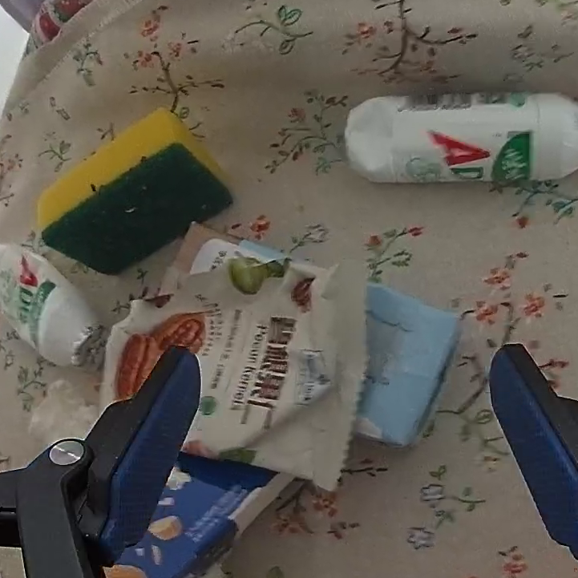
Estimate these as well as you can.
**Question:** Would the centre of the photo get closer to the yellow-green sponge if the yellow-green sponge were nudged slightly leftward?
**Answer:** no

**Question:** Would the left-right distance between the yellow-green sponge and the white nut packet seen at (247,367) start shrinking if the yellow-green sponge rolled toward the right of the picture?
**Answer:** yes

